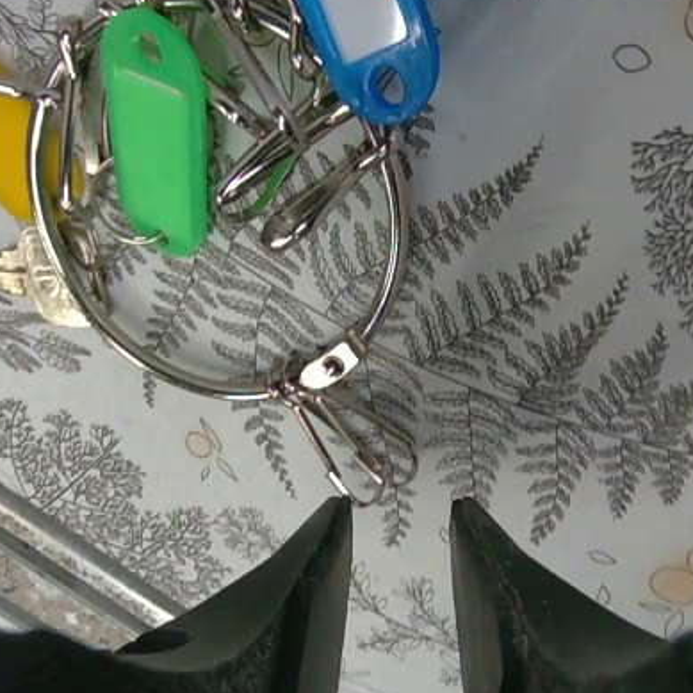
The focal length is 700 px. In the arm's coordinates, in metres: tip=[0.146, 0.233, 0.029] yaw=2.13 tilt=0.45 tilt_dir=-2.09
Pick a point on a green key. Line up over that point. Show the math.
Green key: at (152, 68)
Where the gripper would land: (423, 460)
Offset right in the image: about -0.047 m
Offset up in the image: about 0.085 m
Image right, in the arm's axes = (cos(yaw), sin(yaw)) = (cos(2.13), sin(2.13)) = (-0.531, 0.848)
Image up, in the arm's axes = (-sin(yaw), cos(yaw)) = (-0.848, -0.531)
Move = offset right * image right + offset up * image up = -0.047 * (-0.531, 0.848) + 0.085 * (-0.848, -0.531) = (-0.047, -0.085) m
New position = tip + move = (0.146, 0.233) + (-0.047, -0.085) = (0.099, 0.148) m
Length of the move = sqrt((-0.047)^2 + (-0.085)^2) = 0.097 m
Lined up already (within 0.02 m)? 0.097 >= 0.02, so no
